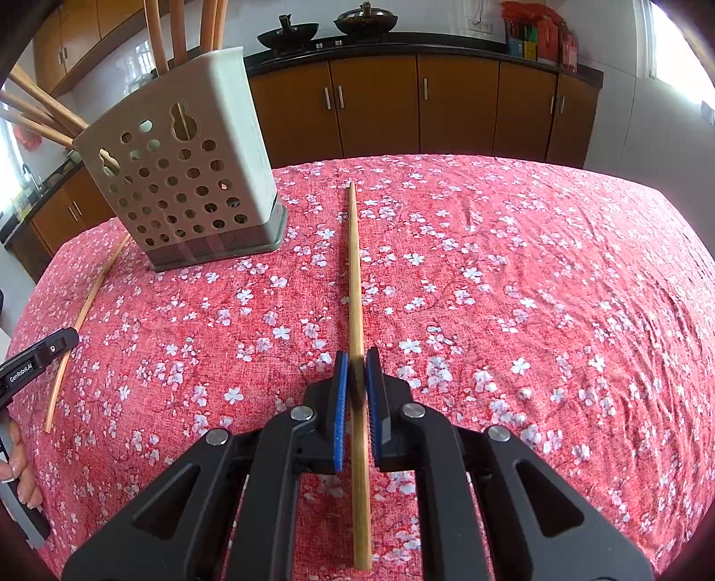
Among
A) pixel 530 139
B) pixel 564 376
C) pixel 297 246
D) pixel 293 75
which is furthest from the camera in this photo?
pixel 530 139

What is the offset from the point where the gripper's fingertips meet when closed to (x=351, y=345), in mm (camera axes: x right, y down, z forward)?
(-4, -10, 5)

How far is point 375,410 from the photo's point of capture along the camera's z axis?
7.7 cm

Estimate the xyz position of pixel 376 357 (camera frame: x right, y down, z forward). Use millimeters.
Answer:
(8, 27, 108)

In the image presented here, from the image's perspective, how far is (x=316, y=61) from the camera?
848 mm

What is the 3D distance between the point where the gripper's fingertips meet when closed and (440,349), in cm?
4.1

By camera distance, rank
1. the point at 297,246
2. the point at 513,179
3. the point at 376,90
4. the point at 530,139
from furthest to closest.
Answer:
the point at 530,139, the point at 376,90, the point at 513,179, the point at 297,246

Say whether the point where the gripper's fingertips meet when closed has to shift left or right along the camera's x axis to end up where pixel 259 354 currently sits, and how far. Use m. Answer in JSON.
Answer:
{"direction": "left", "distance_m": 0.053}

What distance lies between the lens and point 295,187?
0.251 meters

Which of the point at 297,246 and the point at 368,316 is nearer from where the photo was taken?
the point at 368,316

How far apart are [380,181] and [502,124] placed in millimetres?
1334

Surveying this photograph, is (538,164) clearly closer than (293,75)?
Yes

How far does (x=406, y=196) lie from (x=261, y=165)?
0.397 feet

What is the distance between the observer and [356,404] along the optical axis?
11.1 centimetres

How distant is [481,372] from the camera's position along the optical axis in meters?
0.120

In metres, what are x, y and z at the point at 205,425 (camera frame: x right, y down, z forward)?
(-0.077, 0.069, 0.113)

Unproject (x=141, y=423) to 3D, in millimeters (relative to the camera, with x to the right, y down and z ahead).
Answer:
(-127, 78, 111)

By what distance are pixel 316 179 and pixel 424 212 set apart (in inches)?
4.57

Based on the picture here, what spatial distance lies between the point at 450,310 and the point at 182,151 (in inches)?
7.15

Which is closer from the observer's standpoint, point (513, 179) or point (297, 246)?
point (297, 246)

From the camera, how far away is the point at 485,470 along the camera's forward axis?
5.5 cm

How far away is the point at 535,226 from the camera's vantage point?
18.7cm

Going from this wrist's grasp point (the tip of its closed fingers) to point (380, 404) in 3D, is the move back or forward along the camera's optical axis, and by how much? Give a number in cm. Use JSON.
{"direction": "back", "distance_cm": 5.1}

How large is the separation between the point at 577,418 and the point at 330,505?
12.3cm

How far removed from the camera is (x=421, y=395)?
0.385 ft

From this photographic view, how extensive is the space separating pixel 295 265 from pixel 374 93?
1.178 metres

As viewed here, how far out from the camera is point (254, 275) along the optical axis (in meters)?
0.179
